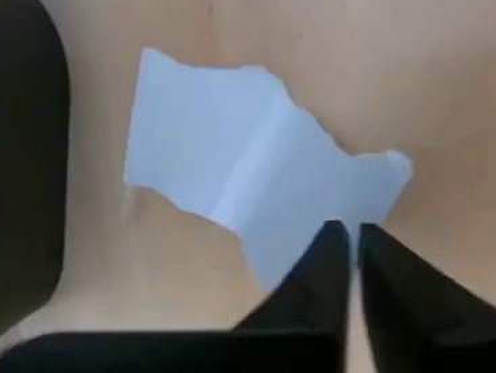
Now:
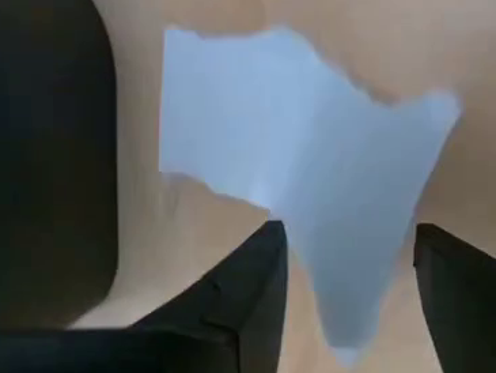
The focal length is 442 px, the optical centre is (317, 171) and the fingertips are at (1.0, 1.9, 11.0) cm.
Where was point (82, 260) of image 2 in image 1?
[27, 266]
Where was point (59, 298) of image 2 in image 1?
[4, 304]
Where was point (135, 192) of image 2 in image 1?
[87, 199]
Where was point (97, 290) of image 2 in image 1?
[41, 296]
